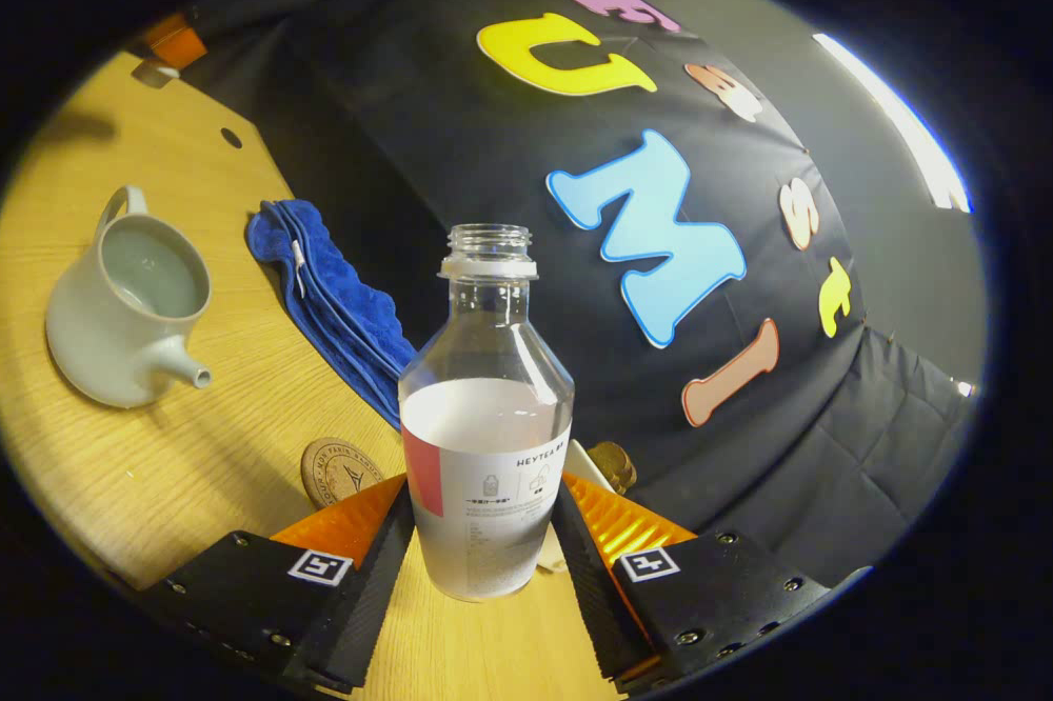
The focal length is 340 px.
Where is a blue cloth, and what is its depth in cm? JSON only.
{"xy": [340, 313], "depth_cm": 33.0}
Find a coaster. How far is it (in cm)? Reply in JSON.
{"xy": [340, 471], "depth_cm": 21.2}
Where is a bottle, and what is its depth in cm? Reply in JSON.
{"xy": [485, 383], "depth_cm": 9.3}
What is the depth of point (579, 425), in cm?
54.2
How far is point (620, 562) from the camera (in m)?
0.062
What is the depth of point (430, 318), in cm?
51.8
